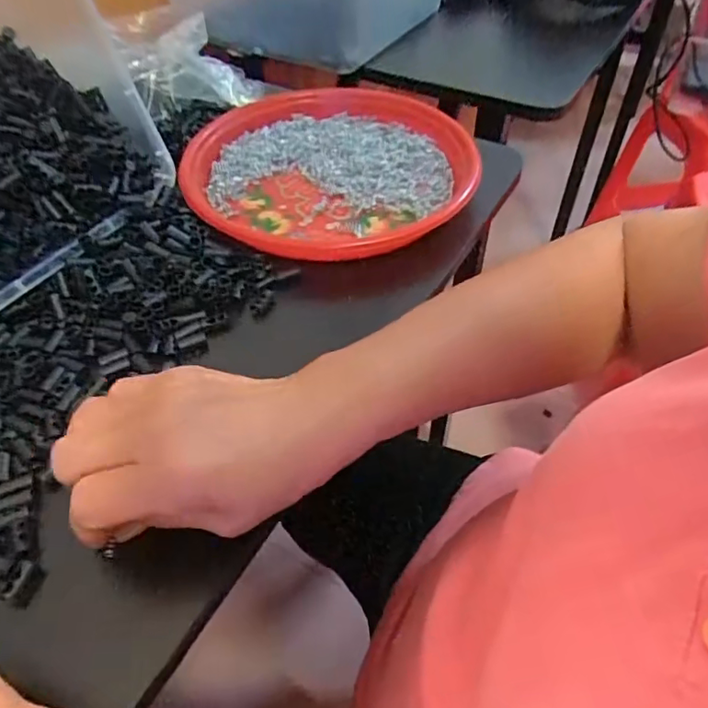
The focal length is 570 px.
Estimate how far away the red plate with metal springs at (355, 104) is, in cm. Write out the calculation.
Edge pixels: (177, 184), (480, 157)
True size ≈ 25.8 cm
Size in the image = √((480 − 177)² + (184 − 157)²) = 304 px
Distance = focal length × true size / size in the image = 570 × 25.8 / 304 = 48.4 cm
